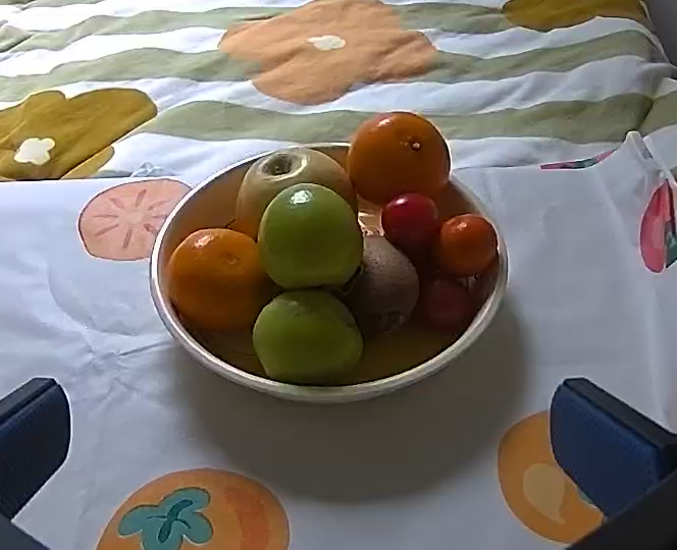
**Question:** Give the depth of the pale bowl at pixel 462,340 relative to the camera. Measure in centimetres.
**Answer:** 38 cm.

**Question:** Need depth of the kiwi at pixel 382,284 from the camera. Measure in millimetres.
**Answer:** 394 mm.

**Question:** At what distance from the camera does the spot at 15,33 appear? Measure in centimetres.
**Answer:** 109 cm.

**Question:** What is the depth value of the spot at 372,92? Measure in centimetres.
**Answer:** 93 cm.

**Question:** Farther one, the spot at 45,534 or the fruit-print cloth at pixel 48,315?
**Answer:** The fruit-print cloth at pixel 48,315.

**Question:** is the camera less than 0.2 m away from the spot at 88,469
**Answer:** No.

